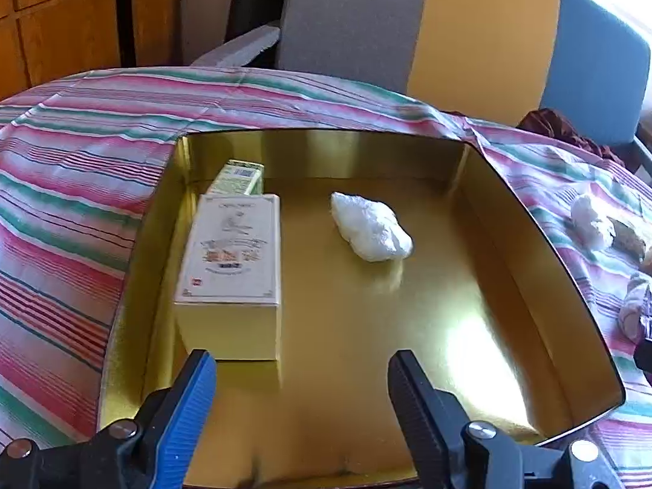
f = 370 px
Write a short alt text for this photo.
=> A robot gripper reaches over a shiny container holding two small boxes and a crumpled white lump.
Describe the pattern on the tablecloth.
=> It has stripes in pink, green, white and other colours.
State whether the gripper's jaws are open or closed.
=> Open, with nothing between them
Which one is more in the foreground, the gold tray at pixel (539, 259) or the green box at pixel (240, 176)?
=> The gold tray
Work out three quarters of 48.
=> 36
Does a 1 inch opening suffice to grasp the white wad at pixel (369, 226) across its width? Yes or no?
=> No
